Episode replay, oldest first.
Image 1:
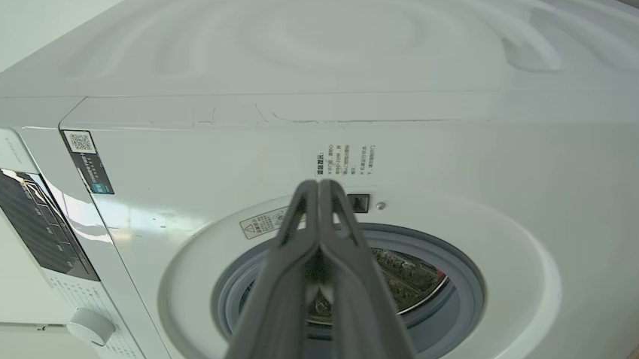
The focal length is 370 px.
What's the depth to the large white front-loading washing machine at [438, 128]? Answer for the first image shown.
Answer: About 28.9cm
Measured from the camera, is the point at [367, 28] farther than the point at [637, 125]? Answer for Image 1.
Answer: Yes
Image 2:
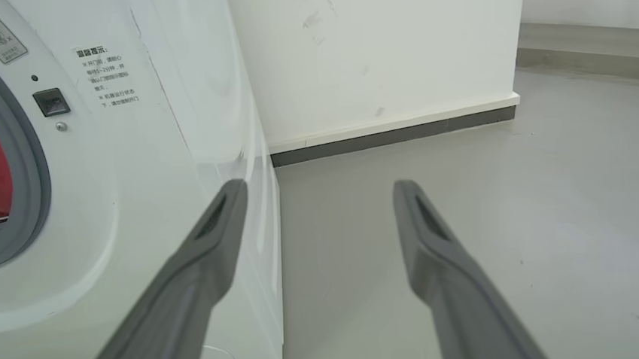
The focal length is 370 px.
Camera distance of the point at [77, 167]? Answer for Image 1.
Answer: About 31.2cm
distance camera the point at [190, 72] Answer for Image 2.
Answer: About 37.5cm
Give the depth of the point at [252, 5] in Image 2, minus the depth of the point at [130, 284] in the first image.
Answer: 41.0cm
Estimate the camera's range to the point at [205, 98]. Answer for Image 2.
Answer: About 41.8cm
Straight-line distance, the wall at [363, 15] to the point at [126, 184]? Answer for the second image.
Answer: About 70.2cm
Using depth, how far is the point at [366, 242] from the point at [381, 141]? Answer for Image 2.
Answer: About 36.4cm
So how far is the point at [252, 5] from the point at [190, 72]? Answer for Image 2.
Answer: About 53.1cm
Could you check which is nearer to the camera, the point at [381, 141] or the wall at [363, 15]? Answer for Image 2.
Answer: The wall at [363, 15]
